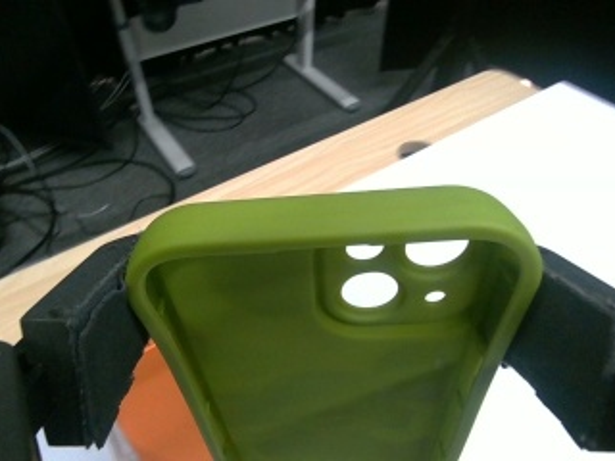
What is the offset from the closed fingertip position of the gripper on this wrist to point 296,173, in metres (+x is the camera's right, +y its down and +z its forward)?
(-0.016, -0.072, 0.364)

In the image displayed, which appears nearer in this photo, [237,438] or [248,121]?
[237,438]

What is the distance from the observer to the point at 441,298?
0.09m

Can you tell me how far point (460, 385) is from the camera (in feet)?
0.33

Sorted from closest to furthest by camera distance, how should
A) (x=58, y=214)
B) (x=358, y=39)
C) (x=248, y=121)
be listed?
(x=58, y=214)
(x=248, y=121)
(x=358, y=39)

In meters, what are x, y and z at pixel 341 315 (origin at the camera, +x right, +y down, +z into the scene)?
(0.007, 0.018, 0.091)

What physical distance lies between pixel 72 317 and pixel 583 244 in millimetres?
440

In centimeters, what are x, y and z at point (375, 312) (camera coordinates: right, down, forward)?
(1.5, 1.8, 9.1)

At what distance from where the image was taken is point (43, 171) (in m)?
1.44

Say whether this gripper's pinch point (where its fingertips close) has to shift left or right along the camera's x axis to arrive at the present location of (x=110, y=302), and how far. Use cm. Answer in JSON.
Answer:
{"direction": "left", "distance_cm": 3.7}

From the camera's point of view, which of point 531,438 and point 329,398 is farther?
point 531,438

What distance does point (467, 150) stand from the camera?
0.48 metres

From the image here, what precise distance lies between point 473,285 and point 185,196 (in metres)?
1.38

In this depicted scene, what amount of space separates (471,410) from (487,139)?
45.3 centimetres

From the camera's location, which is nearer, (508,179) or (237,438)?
(237,438)

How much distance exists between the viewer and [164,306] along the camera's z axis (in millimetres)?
82

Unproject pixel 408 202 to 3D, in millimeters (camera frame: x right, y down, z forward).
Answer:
(17, -5, 74)

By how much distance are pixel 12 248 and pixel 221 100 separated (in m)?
0.97

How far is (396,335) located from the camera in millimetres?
94

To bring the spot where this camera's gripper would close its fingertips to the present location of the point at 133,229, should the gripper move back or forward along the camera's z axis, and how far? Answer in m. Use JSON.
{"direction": "forward", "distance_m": 0.299}

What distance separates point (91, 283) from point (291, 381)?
0.05 m

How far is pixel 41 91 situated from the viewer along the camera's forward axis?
120.5 cm

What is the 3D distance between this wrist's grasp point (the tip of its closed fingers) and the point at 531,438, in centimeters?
25.9

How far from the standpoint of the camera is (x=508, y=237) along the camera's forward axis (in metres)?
0.07

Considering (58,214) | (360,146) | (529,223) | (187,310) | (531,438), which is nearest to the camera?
(187,310)

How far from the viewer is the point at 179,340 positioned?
8.6 centimetres

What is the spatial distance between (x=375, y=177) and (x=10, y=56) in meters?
1.20
